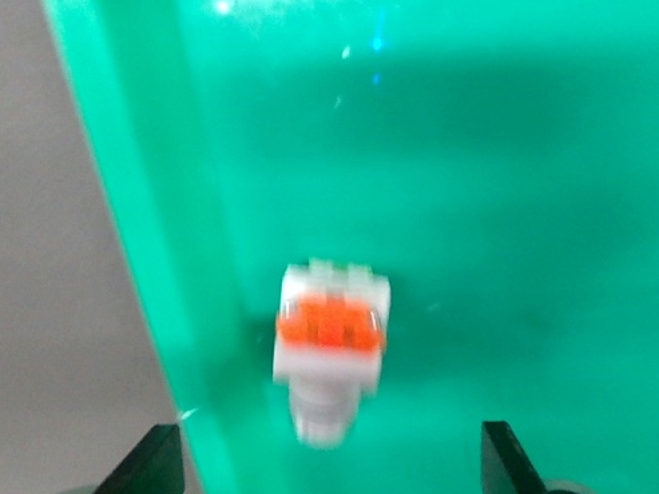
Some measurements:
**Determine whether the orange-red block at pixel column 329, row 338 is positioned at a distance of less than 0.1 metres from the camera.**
no

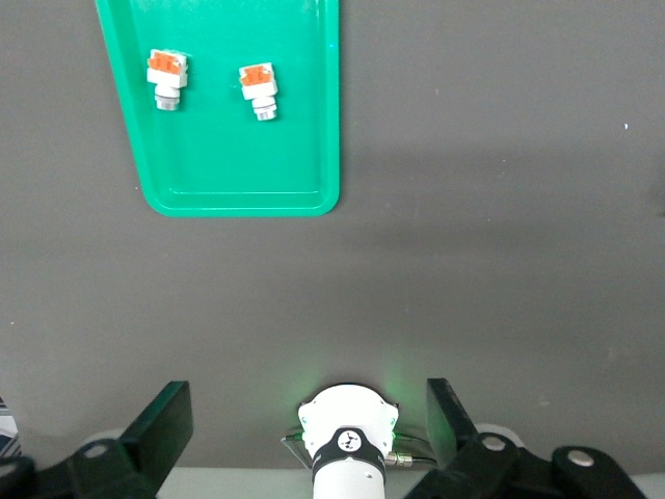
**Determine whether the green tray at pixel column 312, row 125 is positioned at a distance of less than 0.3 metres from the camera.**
no

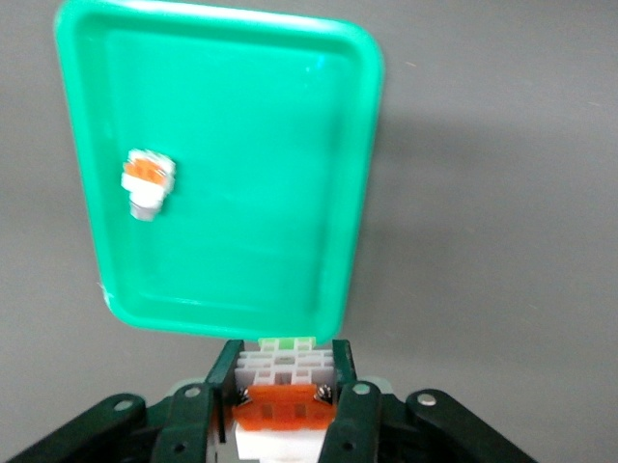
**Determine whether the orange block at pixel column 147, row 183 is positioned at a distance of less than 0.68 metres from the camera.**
yes

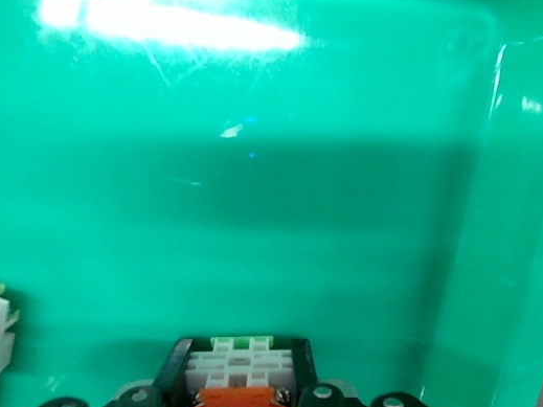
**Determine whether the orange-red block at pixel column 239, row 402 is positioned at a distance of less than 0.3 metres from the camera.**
yes

